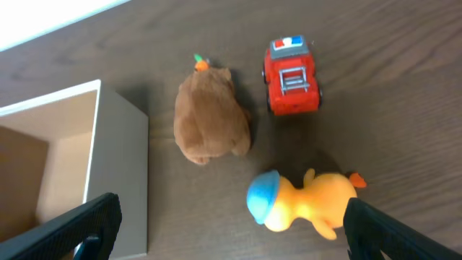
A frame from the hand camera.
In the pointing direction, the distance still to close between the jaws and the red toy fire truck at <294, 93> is seventeen centimetres.
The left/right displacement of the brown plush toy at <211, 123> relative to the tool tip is two centimetres to the left.
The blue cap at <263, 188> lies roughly fourteen centimetres from the fingertips.
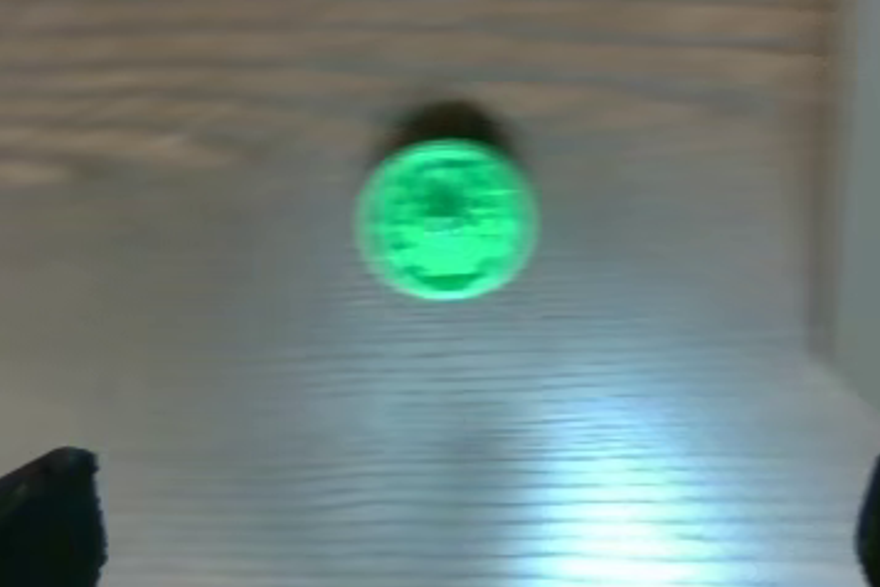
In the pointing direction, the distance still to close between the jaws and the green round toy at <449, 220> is sixteen centimetres.
